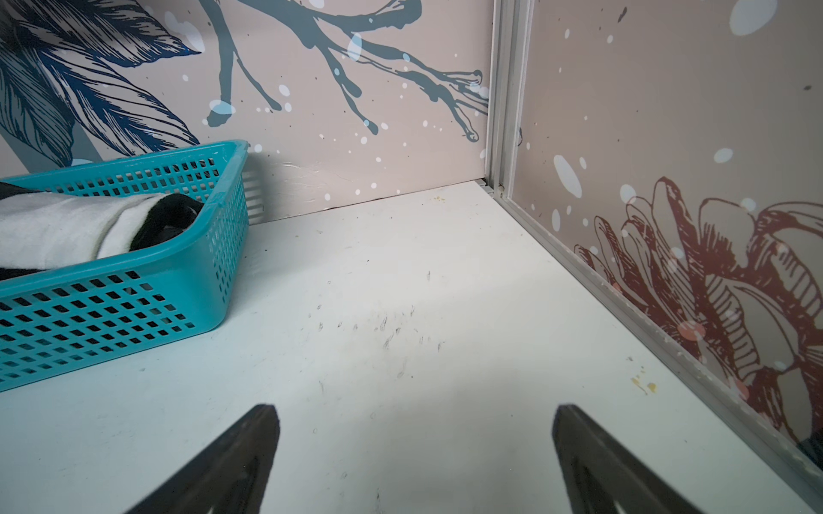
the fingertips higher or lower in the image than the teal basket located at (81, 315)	lower
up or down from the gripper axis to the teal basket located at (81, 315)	down
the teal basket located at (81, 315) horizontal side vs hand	left
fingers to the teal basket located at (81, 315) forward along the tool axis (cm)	11.4
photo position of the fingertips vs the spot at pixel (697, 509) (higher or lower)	higher
